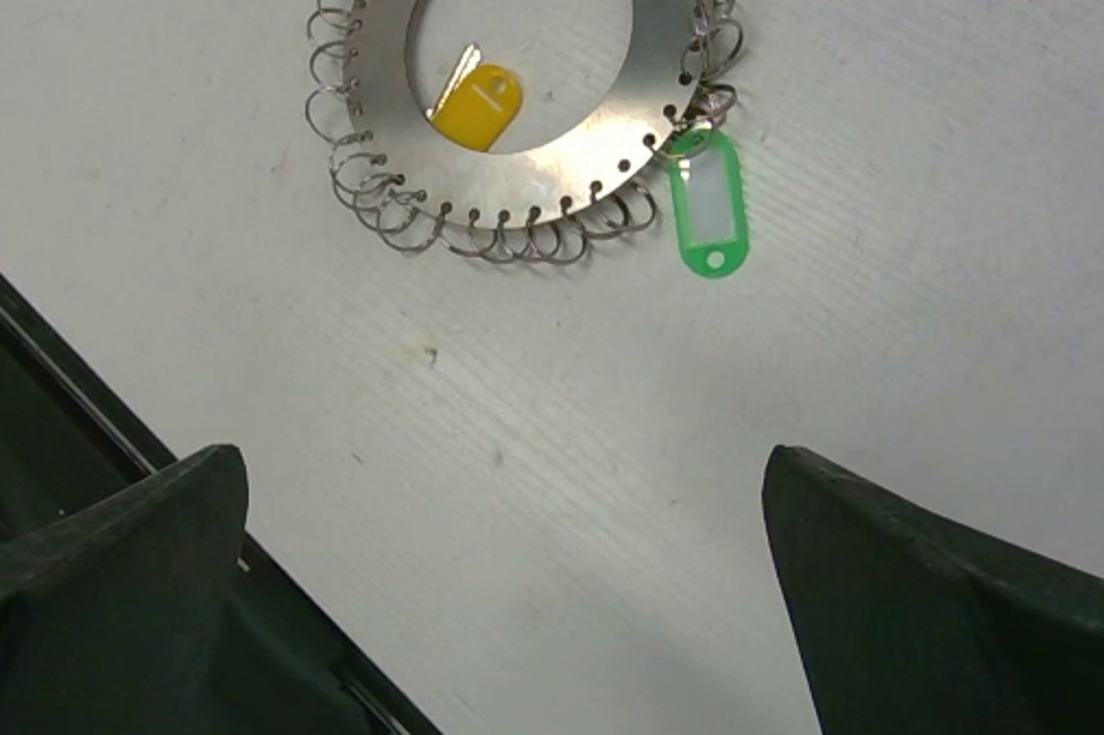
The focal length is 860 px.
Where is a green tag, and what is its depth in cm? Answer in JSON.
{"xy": [705, 173], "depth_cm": 28.1}
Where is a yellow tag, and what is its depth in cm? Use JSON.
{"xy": [483, 107], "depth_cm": 30.8}
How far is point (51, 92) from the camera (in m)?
0.389
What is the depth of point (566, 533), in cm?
29.7
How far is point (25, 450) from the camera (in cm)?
38.7
